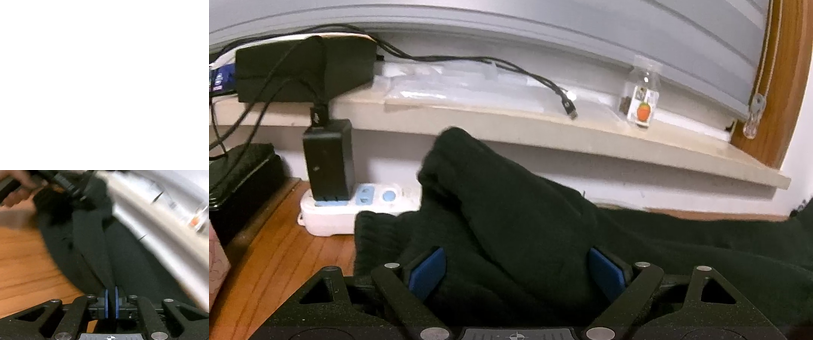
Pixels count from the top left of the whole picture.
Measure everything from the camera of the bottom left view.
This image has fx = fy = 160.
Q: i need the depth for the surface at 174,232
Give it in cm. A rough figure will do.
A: Estimated at 33 cm.
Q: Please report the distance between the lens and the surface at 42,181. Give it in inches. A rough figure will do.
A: 10 in from the camera.
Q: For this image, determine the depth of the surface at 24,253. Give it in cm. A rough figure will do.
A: The camera is 24 cm from the surface at 24,253.
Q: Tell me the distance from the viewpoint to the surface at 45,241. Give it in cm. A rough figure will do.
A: It's 28 cm away.
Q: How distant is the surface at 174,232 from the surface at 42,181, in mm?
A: It's about 287 mm.
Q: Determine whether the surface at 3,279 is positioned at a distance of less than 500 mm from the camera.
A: Yes
